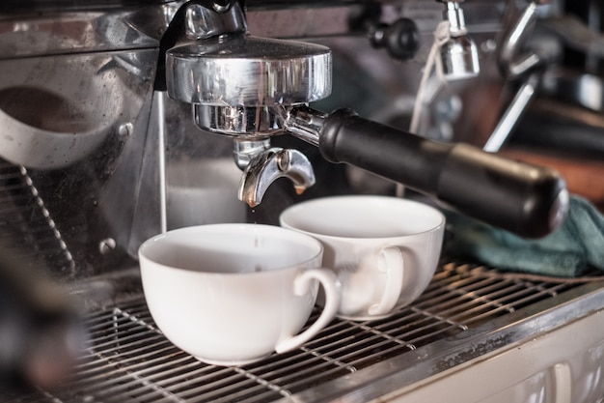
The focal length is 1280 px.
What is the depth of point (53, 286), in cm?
76.5
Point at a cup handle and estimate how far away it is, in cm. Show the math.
Pixel: (327, 307)
Endpoints: (292, 349), (330, 270)
Apparent span = √((330 − 292)² + (349 − 270)²) = 88 px
Real span ≈ 4.8 cm
Depth = focal length × real span / apparent span = 1280 × 4.8 / 88 = 69.8 cm
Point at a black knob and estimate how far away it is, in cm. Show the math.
Pixel: (397, 38)
Endpoints: (370, 33), (419, 43)
Apparent span = √((419 − 370)² + (43 − 33)²) = 50 px
Real span ≈ 3.4 cm
Depth = focal length × real span / apparent span = 1280 × 3.4 / 50 = 87.0 cm
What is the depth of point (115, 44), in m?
0.744
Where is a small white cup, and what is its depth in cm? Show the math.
Pixel: (235, 290)
Endpoints: (143, 284), (340, 296)
Apparent span = √((340 − 143)² + (296 − 284)²) = 197 px
Real span ≈ 10.8 cm
Depth = focal length × real span / apparent span = 1280 × 10.8 / 197 = 70.2 cm
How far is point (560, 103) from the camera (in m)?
1.068
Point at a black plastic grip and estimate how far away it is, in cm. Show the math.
Pixel: (451, 173)
Endpoints: (321, 129), (564, 212)
Apparent span = √((564 − 321)² + (212 − 129)²) = 257 px
Real span ≈ 12.7 cm
Depth = focal length × real span / apparent span = 1280 × 12.7 / 257 = 63.3 cm
